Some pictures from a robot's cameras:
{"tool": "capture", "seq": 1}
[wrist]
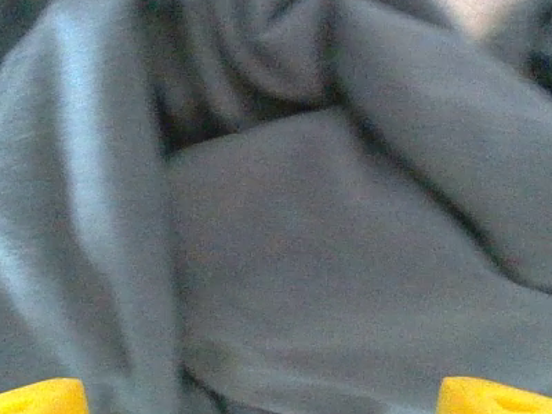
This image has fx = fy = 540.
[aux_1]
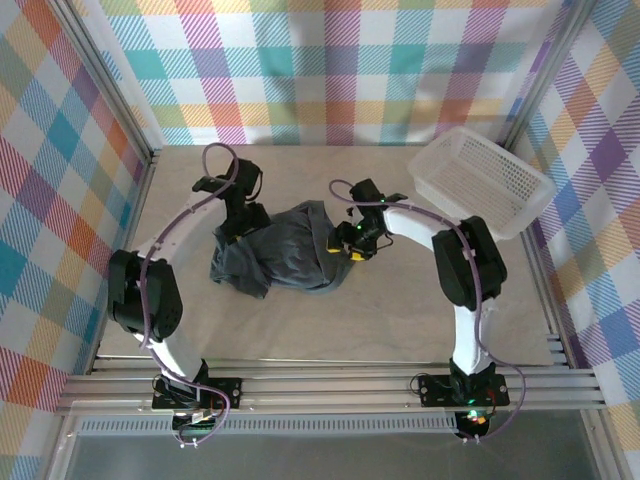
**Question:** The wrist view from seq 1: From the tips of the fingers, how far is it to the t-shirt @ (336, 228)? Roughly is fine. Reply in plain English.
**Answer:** Distance is 7 centimetres.

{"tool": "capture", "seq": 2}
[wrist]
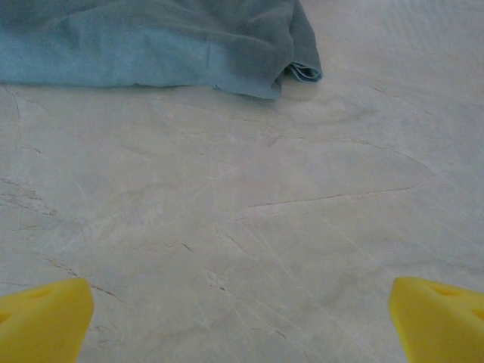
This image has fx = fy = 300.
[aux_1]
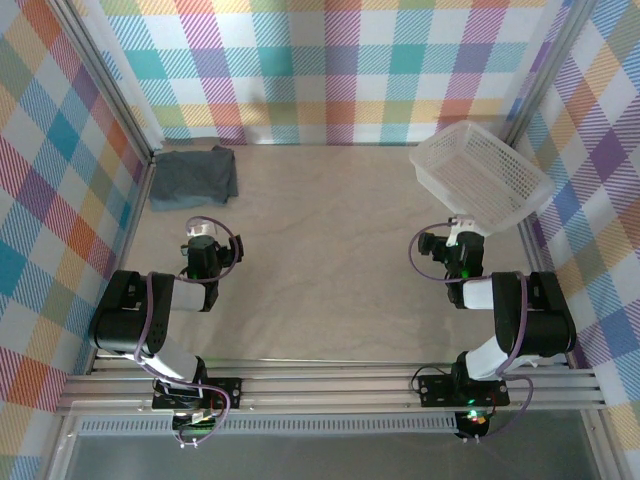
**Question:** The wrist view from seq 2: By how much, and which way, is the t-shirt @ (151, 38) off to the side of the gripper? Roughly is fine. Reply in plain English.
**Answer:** Estimate: 6 centimetres to the left.

